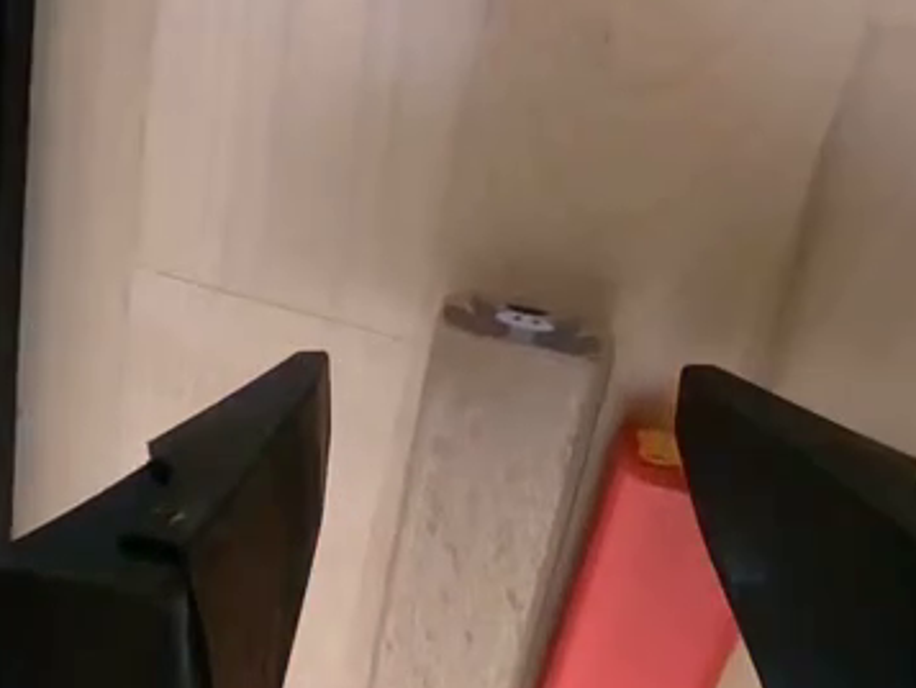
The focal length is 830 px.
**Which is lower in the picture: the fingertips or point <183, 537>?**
Point <183, 537>.

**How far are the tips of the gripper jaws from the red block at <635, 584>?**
3.6 centimeters.

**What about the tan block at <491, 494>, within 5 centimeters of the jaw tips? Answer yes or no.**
Yes.

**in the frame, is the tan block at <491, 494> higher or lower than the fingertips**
Lower.

